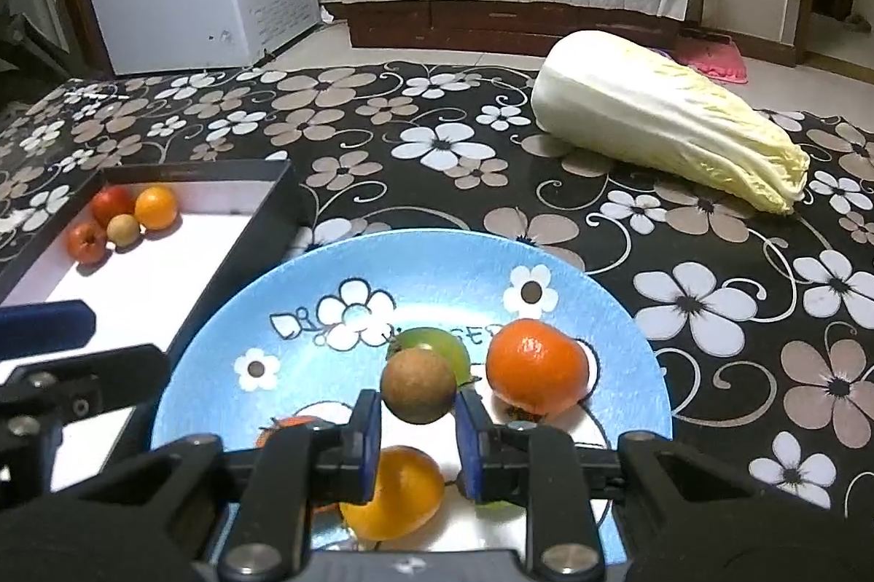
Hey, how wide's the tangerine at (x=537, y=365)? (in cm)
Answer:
4.3 cm
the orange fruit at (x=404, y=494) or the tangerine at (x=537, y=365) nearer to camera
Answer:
The orange fruit
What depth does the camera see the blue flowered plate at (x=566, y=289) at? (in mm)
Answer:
242 mm
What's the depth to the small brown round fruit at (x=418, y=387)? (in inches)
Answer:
5.6 in
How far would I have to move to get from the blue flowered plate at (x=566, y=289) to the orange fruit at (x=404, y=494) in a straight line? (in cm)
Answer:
12.1 cm
